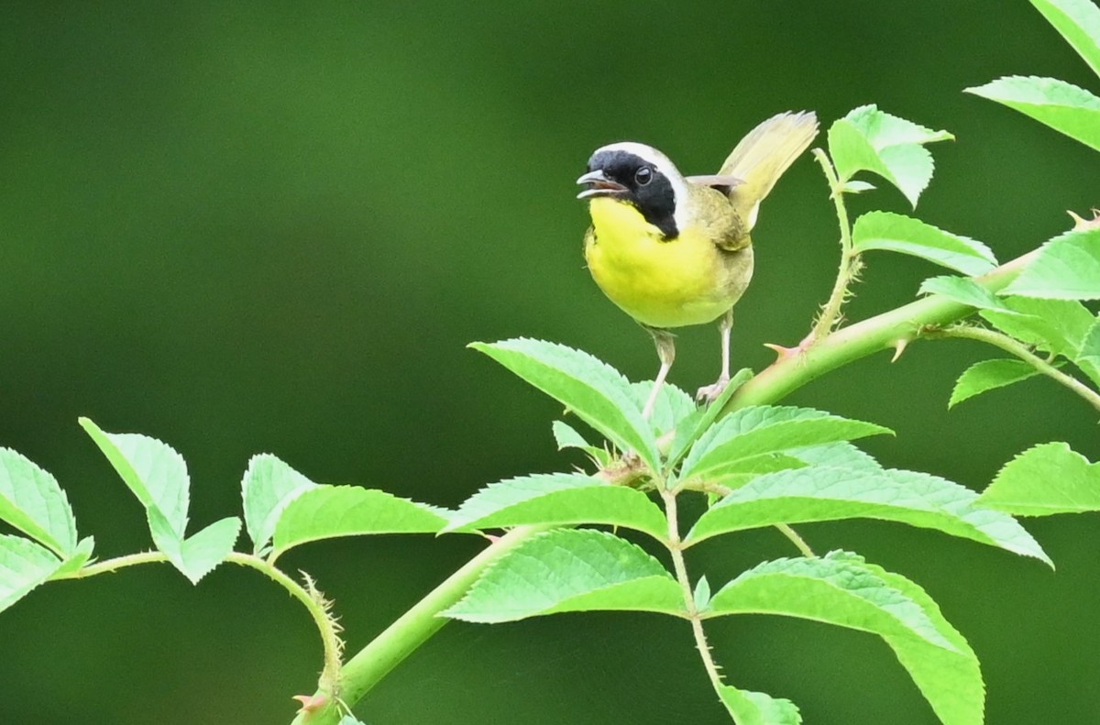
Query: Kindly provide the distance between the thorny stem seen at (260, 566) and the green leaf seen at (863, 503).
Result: 17cm.
